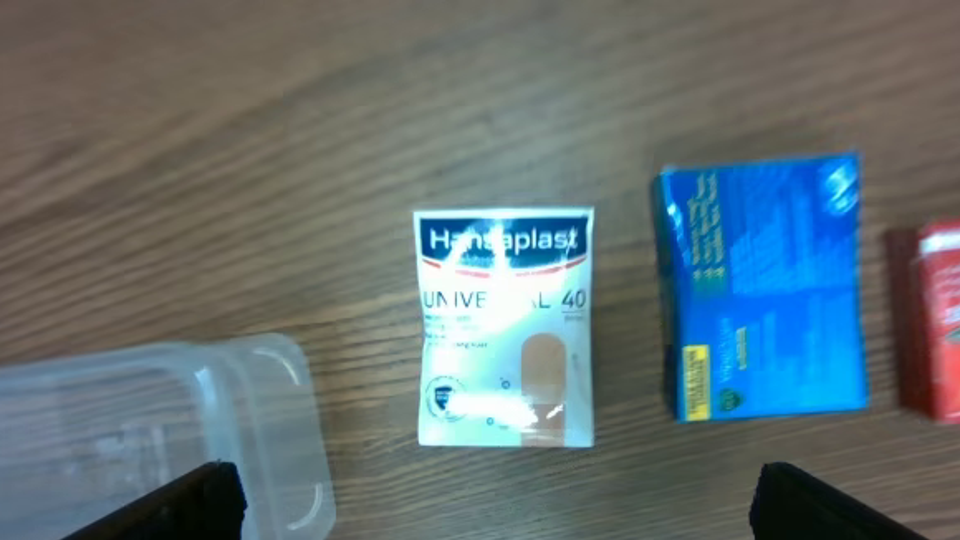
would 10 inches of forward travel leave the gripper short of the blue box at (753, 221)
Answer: no
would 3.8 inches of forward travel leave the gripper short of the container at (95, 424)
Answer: yes
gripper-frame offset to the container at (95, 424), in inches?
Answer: 8.7 inches to the left, then 4.6 inches down, then 6.5 inches forward
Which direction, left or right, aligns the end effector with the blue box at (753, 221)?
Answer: right
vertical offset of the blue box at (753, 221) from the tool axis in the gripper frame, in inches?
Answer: 0.2 inches up
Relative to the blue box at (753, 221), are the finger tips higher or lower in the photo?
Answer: lower
